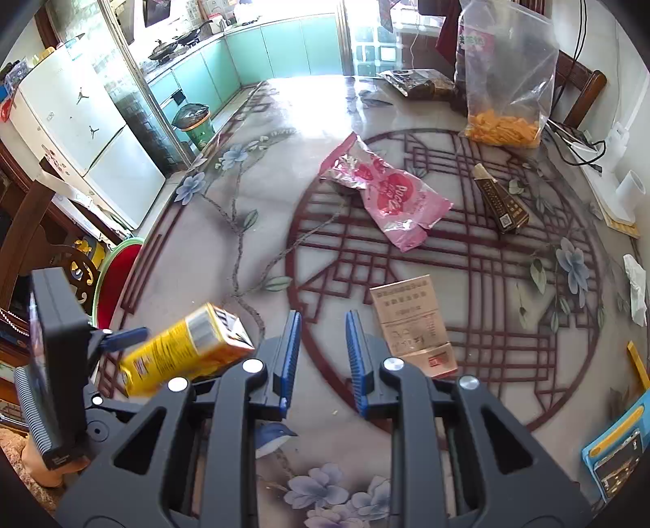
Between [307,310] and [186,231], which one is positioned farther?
[186,231]

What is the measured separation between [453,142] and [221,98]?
2560 mm

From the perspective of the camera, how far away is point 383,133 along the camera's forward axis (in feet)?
1.137

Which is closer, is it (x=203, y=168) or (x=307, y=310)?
(x=307, y=310)

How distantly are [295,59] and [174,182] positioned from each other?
5.498 ft

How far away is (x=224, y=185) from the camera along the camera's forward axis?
1.106ft

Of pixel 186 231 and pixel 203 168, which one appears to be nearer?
pixel 186 231

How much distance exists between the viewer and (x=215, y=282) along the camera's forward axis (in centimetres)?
26.1

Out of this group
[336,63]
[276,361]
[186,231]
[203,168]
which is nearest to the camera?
[276,361]

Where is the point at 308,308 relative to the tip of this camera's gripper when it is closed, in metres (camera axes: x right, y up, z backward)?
(-0.015, -0.014, -0.105)

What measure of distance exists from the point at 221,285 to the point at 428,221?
228 millimetres

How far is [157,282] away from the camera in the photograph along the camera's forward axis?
274mm

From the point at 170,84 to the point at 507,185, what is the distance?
87.97 inches

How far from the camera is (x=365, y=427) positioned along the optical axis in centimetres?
17.3

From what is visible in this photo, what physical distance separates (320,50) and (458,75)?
2.226m

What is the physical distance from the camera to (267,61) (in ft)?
6.474

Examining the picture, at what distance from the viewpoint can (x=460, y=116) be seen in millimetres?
357

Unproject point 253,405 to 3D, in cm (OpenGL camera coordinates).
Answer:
(-2.1, -4.6, -6.4)

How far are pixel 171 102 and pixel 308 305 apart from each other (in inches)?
84.27

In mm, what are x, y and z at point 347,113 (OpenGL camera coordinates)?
(43, 248, -388)

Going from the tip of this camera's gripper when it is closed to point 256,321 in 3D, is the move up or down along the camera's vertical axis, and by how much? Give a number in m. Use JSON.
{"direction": "down", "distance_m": 0.029}

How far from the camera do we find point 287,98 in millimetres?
450

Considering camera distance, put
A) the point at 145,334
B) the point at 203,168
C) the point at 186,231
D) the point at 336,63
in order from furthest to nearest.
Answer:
the point at 336,63
the point at 203,168
the point at 186,231
the point at 145,334

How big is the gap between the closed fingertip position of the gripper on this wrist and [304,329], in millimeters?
102

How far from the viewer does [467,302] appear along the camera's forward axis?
0.212 m

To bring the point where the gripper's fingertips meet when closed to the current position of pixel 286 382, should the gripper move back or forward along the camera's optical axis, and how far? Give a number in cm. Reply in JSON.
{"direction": "back", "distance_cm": 5.4}

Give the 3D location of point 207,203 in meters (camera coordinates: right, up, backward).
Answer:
(-0.166, 0.074, -0.326)
